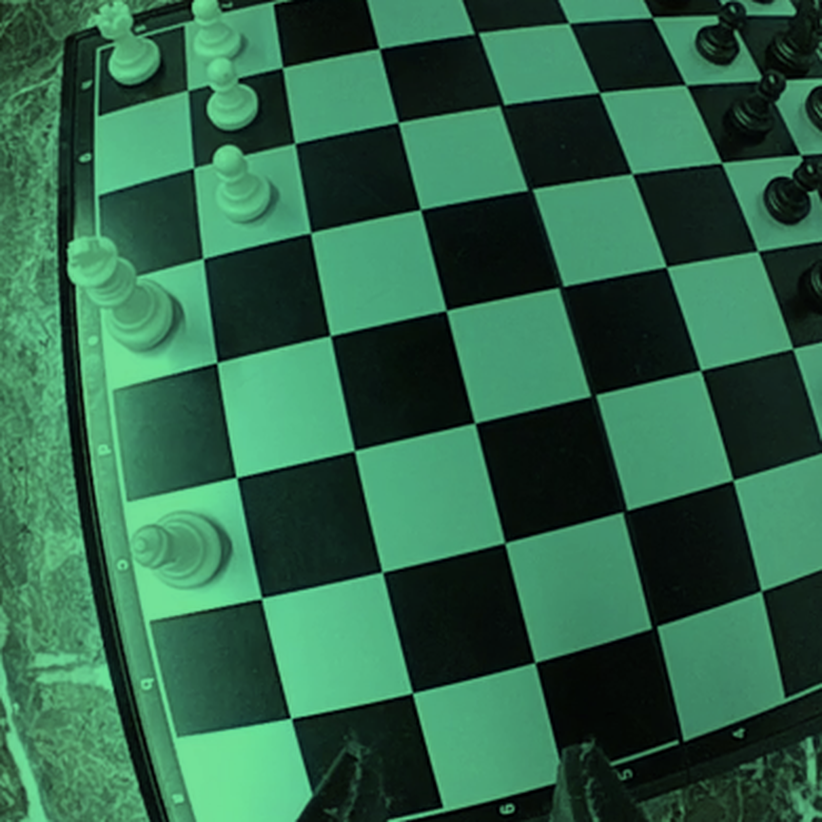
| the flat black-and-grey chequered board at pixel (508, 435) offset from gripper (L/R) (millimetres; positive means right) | 10 |
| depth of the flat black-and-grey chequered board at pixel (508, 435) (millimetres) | 186 |
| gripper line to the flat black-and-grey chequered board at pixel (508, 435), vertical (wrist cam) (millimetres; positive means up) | 2 |
